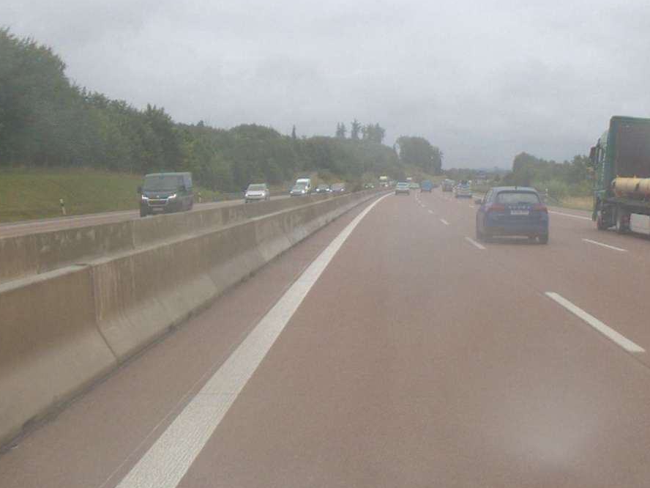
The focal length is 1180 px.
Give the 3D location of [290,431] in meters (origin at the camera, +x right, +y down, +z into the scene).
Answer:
(-0.21, 1.11, 7.49)

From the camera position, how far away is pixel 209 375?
9623 mm

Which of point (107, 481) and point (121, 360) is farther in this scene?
point (121, 360)

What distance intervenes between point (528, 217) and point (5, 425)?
932 inches

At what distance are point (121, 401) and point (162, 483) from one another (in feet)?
7.55

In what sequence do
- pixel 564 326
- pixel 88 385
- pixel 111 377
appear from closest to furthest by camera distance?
pixel 88 385
pixel 111 377
pixel 564 326

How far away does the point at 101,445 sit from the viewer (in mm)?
7081

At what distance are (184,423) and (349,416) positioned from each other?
3.48 feet

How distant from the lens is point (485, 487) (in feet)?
19.9

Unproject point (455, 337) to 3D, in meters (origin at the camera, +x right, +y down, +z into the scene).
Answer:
(1.33, 0.90, 12.01)

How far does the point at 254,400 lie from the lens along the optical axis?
850 centimetres

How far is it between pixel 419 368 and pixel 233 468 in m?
3.75

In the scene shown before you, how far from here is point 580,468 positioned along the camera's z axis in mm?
6485

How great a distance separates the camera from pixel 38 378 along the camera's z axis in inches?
308

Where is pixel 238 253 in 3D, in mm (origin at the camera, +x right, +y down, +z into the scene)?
(-1334, 146, 18587)

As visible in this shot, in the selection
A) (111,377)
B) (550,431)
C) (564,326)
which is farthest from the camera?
(564,326)

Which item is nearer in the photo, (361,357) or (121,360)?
(121,360)

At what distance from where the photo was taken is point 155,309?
466 inches

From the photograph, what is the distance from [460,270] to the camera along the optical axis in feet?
69.5

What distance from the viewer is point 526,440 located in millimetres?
7126

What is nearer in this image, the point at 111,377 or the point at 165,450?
the point at 165,450

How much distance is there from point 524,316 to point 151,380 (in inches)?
236

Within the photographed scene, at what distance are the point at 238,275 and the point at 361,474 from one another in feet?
37.0
